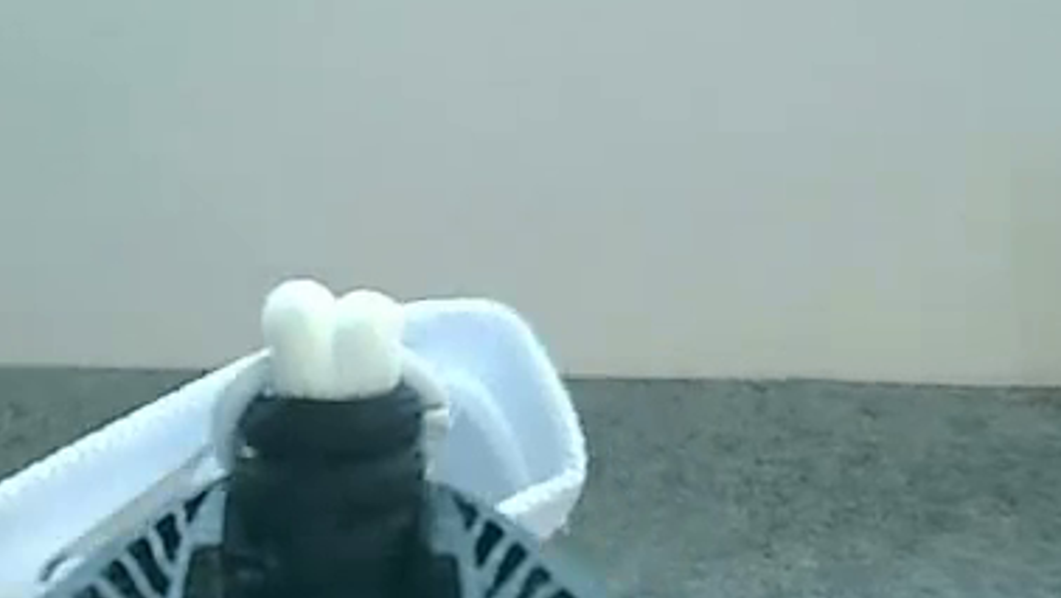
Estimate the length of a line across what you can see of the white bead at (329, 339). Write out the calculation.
Real size ≈ 1.2 cm
Opposite edges: (265, 339), (402, 339)
Apparent size = 402 − 265 = 137 px
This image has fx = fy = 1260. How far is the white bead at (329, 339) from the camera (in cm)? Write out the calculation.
Depth = focal length × real size ÷ apparent size = 1260 × 1.2 ÷ 137 = 11.0 cm
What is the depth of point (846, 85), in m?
0.480
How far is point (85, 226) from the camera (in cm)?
51.9
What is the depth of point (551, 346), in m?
0.531
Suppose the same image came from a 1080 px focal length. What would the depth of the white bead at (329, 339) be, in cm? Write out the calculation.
Depth = focal length × real size ÷ apparent size = 1080 × 1.2 ÷ 137 = 9.5 cm
